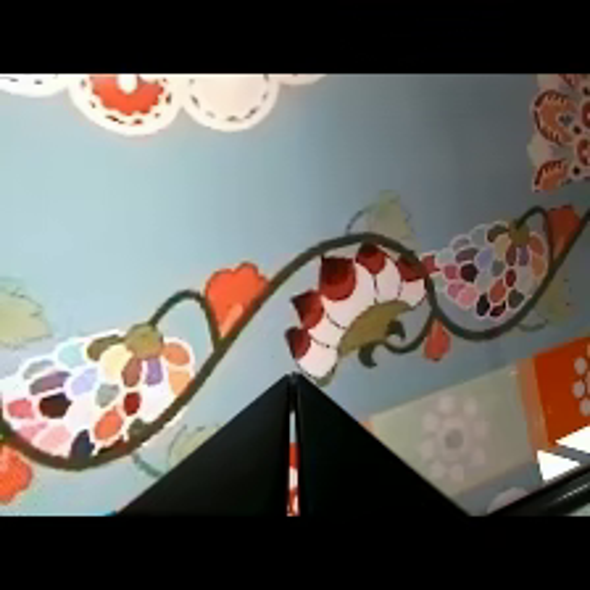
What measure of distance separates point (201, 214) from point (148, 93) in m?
0.074

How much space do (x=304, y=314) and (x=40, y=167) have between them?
0.176 meters

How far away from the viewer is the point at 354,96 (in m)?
0.414

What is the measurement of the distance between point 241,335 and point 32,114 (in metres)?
0.168

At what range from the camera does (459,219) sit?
45.3 cm

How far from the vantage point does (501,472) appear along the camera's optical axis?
47.3cm

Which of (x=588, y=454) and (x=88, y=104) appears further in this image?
(x=588, y=454)

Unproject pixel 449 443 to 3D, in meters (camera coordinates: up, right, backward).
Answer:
(-0.099, 0.124, -0.452)

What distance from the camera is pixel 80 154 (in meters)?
0.342

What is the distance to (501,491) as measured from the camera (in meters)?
0.473

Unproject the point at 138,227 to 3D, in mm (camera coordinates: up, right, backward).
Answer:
(44, -77, -356)

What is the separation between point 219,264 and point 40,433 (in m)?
0.137

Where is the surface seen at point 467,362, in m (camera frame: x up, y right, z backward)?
(-0.041, 0.139, -0.458)

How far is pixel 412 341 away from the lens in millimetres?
438

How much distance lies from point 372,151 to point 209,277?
0.467 ft

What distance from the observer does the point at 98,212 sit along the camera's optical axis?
347 millimetres

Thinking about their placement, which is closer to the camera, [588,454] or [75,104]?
[75,104]

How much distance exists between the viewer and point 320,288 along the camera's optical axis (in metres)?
0.406

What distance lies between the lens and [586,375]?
1.673 ft

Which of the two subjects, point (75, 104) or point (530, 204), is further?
point (530, 204)

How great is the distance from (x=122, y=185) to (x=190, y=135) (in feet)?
0.167
